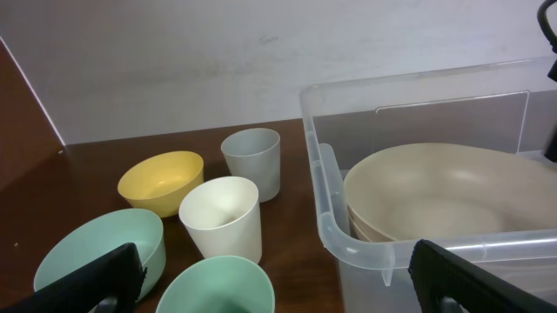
### Who is nearer to the camera, point (43,223) or point (526,239)?
point (526,239)

### how much deeper in the frame is point (82,262) than point (90,275)
0.240 metres

### how far point (43,223) from point (285,153)
0.382 metres

### point (334,284) vs point (154,105), which is further away
point (154,105)

### How far off is point (285,153) from whoever took this picture?
0.495 metres

